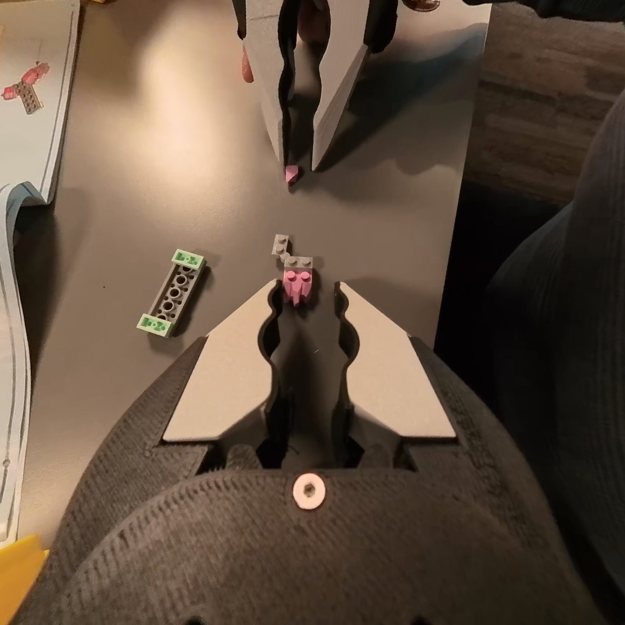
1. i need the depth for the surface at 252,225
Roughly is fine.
about 6 in
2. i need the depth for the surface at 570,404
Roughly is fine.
about 5 in
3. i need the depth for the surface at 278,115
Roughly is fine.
about 6 in
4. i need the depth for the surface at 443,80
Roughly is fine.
about 8 in
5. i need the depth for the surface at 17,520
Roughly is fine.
about 5 in
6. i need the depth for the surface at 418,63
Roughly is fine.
about 8 in
